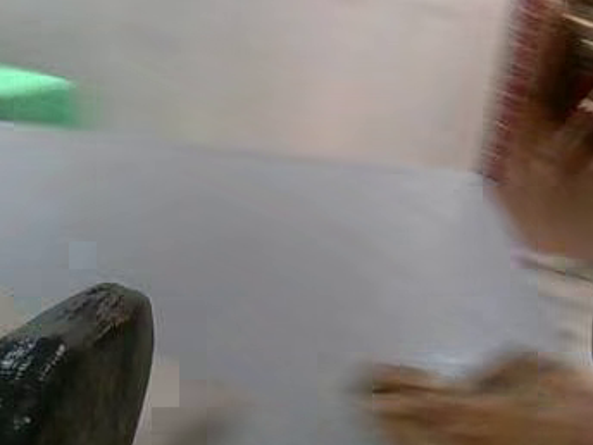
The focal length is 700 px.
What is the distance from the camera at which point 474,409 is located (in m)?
0.31

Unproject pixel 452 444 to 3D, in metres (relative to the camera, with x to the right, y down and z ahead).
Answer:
(0.067, 0.094, 0.291)

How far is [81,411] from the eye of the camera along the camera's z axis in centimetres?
7.3

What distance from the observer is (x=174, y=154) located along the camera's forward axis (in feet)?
2.82

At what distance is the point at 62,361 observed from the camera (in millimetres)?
71

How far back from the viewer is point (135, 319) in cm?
9.2

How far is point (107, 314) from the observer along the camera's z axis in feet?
0.28

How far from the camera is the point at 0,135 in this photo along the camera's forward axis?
881 mm

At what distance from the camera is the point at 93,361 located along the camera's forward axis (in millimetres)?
76

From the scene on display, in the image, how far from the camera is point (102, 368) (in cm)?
7.8
